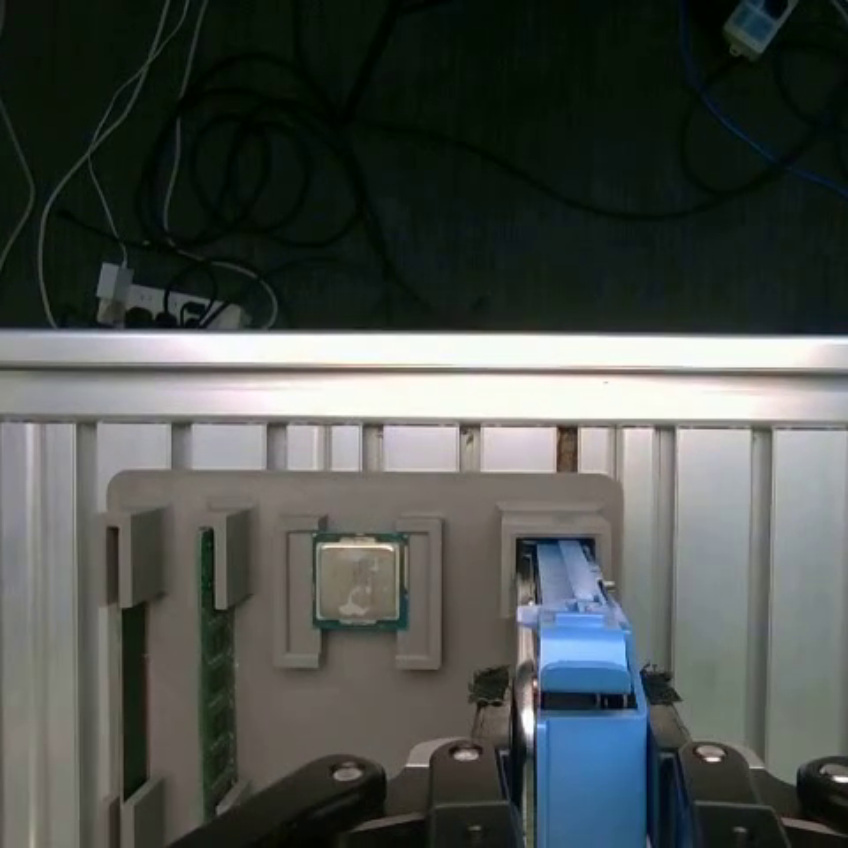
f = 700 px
is the square processor chip thinner than 2 inches across
Yes.
What's the straight distance from the grey holder tray at (364, 500) over to the square processor chip at (359, 583) in inches?
The grey holder tray and the square processor chip are 1.3 inches apart.
Seen from the camera, which is farther off, the grey holder tray or the disk?
Out of the grey holder tray and the disk, the one further from the camera is the grey holder tray.
How far does the camera sit from the ribbed metal table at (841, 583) in inches?
The photo places the ribbed metal table at a depth of 11.2 inches.
